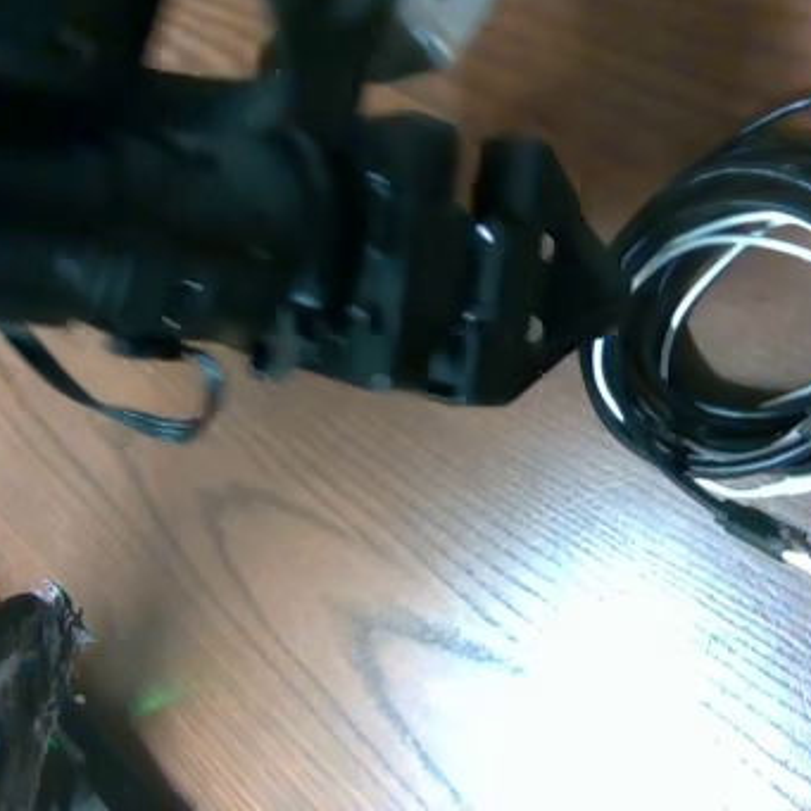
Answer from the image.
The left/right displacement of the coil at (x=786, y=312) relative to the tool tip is 12.2 centimetres right.
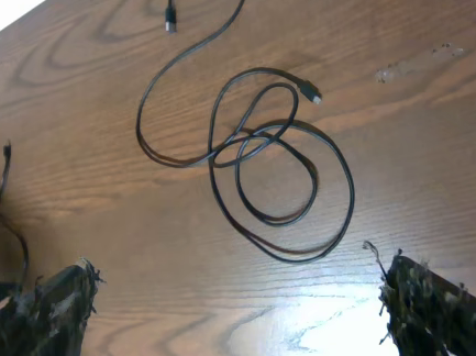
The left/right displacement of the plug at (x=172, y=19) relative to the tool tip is 7.7 centimetres left.
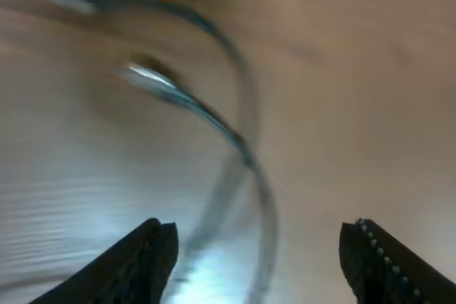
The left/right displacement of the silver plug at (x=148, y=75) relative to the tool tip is 6.6 centimetres left.
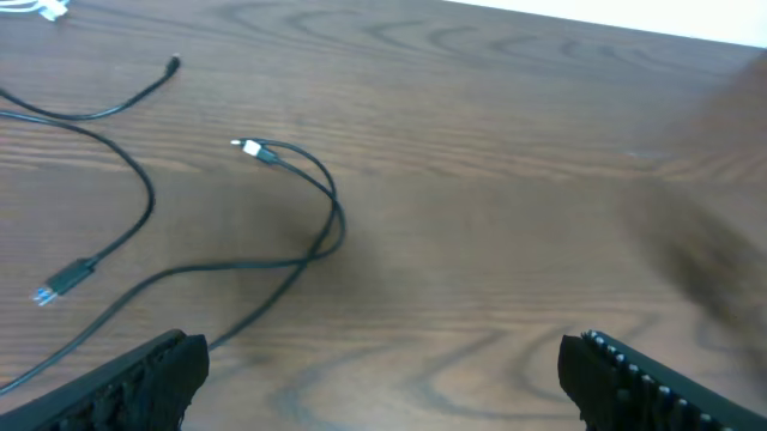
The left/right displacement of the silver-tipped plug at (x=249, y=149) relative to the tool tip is 13.8 centimetres left.
